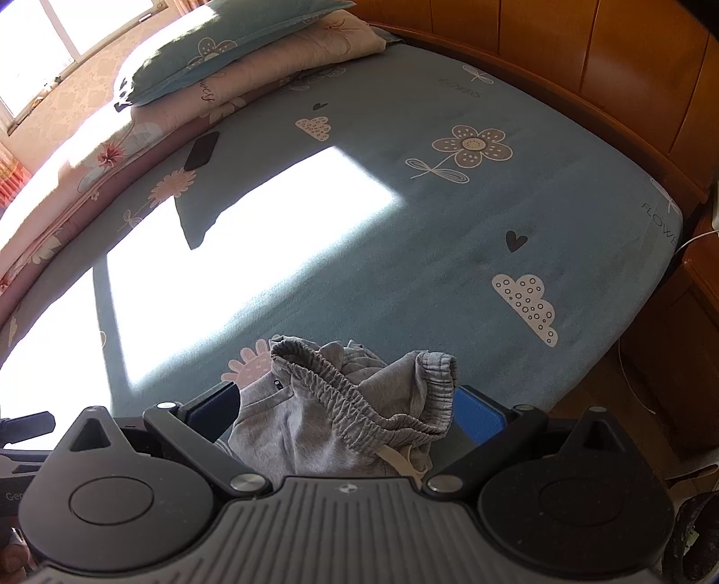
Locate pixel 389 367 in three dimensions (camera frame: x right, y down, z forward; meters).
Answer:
(0.046, 0.073, 0.404)

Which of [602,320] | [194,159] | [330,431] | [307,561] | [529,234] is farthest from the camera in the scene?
[194,159]

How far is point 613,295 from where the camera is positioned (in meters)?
0.41

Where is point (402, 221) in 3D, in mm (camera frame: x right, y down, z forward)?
(84, -143, 541)

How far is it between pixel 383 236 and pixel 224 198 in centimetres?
36.8

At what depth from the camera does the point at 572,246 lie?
462mm

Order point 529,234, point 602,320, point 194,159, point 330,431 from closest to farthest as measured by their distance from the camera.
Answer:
point 330,431
point 602,320
point 529,234
point 194,159

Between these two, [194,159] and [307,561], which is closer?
[307,561]

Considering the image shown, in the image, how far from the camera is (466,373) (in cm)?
41.7

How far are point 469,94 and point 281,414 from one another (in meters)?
0.82

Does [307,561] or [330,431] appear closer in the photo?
[307,561]

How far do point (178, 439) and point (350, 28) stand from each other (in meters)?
1.15

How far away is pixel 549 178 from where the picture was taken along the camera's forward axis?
52.9cm

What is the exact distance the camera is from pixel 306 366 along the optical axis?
0.34 m

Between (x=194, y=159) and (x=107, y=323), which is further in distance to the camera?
(x=194, y=159)

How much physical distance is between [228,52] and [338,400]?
900 millimetres

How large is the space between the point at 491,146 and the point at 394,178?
0.23 m

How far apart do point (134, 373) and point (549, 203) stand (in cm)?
81.2

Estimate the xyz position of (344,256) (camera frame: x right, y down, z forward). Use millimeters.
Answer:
(-11, -81, 532)

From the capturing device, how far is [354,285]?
507 millimetres

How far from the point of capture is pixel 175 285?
579mm

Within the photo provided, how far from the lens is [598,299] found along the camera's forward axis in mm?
419

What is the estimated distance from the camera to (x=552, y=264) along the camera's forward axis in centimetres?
45.7
